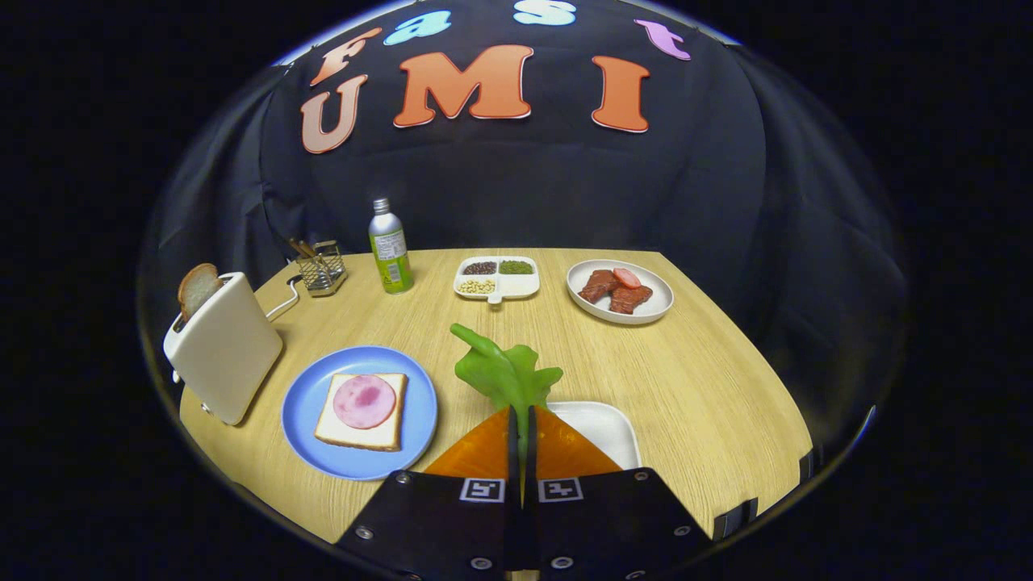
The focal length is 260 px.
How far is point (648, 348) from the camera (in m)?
0.35
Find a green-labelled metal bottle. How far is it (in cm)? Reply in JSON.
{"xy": [385, 224], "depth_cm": 39.9}
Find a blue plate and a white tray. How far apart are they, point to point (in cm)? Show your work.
Blue plate: at (345, 462), depth ≈ 17.0 cm
White tray: at (514, 285), depth ≈ 48.4 cm
Offset in the image plane ≈ 27.6 cm
Depth offset = 48.4 - 17.0 = 31.4 cm
Total distance = √(offset in the image plane² + depth offset²) = √(27.6² + 31.4²) = 41.8 cm
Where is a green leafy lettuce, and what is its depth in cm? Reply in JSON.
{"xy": [496, 369], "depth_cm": 17.0}
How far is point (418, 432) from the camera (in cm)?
22.4
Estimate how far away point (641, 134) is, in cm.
50.2
